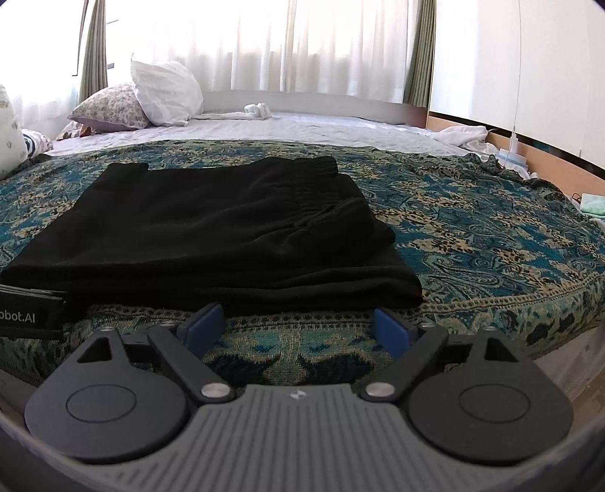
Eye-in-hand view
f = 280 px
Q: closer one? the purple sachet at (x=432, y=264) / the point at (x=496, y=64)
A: This image doesn't seem to have a purple sachet in it.
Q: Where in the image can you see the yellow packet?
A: I can't spot any yellow packet.
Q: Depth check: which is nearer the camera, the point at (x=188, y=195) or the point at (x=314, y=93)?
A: the point at (x=188, y=195)
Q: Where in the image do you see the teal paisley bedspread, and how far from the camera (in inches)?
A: (x=473, y=235), 11.0 inches
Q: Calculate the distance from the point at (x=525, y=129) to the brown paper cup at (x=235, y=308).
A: The camera can't see the brown paper cup from here.
